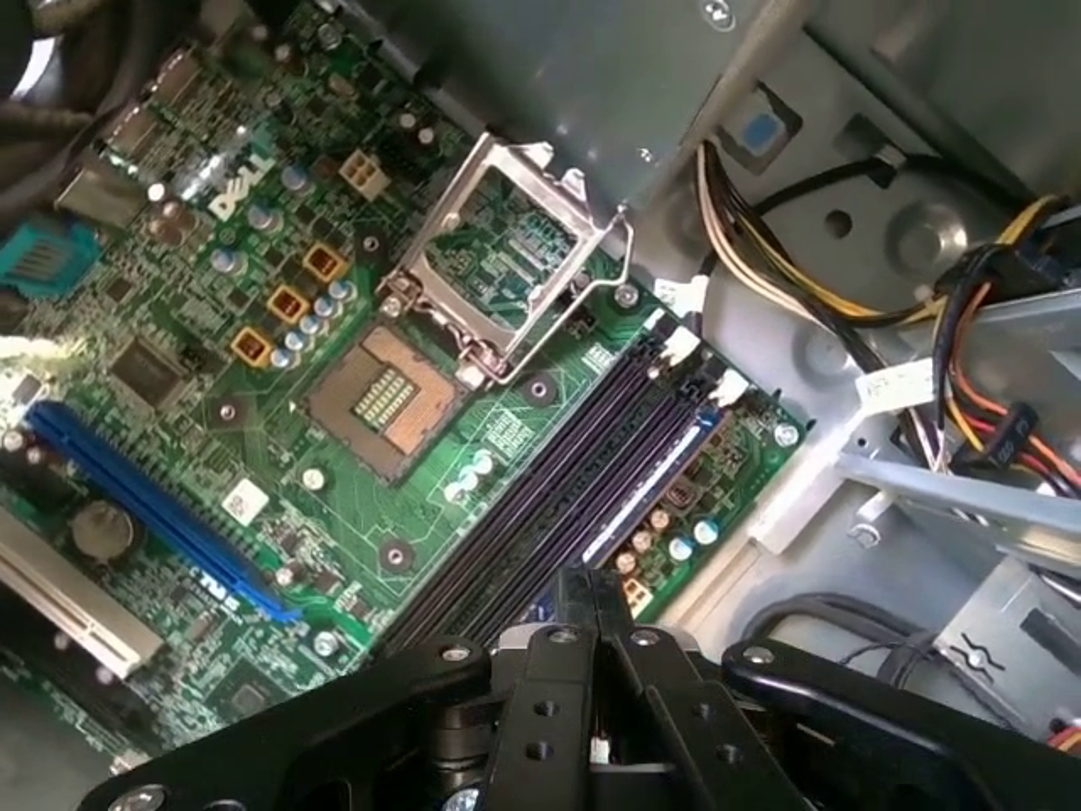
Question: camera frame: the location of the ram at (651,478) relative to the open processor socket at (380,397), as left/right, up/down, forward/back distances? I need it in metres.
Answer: right 0.089 metres, down 0.026 metres and back 0.008 metres

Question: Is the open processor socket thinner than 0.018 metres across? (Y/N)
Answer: N

